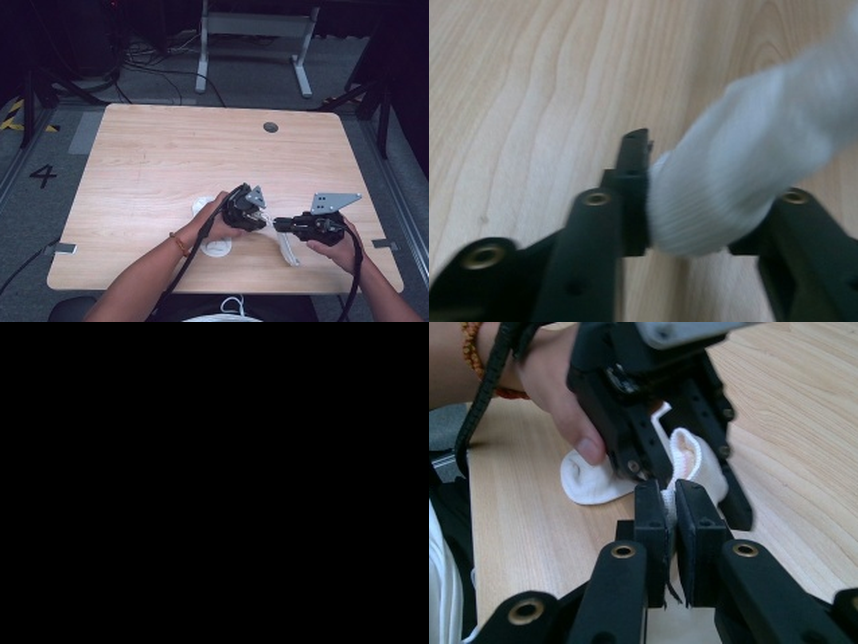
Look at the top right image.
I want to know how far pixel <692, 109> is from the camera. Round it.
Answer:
0.15 m
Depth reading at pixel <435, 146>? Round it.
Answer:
0.14 m
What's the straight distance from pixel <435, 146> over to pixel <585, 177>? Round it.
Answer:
0.07 m
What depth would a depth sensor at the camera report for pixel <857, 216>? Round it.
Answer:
0.12 m
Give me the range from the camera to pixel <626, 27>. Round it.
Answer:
0.17 m
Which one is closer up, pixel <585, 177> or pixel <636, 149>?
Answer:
pixel <636, 149>
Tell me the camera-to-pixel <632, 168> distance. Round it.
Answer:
0.09 m
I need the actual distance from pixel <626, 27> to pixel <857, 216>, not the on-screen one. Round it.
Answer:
0.16 m
